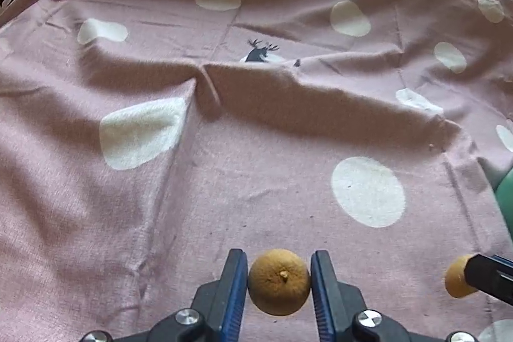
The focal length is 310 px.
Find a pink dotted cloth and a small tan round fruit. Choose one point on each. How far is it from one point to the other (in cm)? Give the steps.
Pink dotted cloth: pixel (161, 205), depth ≈ 16.4 cm
Small tan round fruit: pixel (280, 281), depth ≈ 11.8 cm
Difference in the image plane ≈ 7.2 cm
Depth difference = 16.4 - 11.8 = 4.6 cm
Distance = √(difference in the image plane² + depth difference²) = √(7.2² + 4.6²) = 8.5 cm
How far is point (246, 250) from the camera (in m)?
0.189
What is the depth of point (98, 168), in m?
0.180
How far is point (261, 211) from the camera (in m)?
0.210
